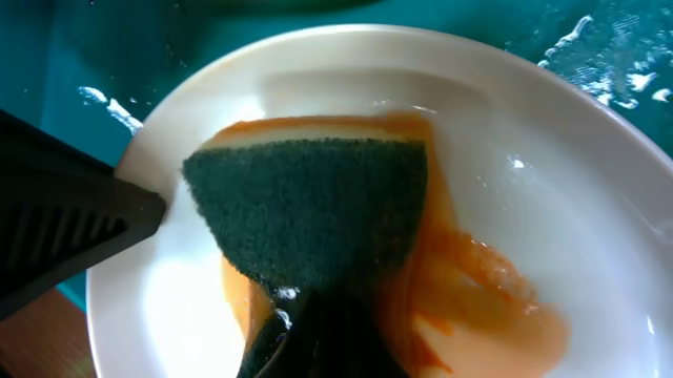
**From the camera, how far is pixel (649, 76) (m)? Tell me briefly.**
Approximately 0.08 m.

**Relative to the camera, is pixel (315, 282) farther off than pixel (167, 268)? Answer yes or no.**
no

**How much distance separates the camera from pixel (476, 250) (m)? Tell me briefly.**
It's 0.10 m away.

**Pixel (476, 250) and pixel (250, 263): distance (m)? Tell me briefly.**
About 0.06 m.

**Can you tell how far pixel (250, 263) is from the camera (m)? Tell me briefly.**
That's 0.09 m.

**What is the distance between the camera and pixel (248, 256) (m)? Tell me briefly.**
Somewhere near 0.09 m.

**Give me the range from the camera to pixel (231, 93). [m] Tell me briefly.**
0.10 m from the camera.

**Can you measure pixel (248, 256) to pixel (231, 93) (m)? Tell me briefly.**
roughly 0.05 m

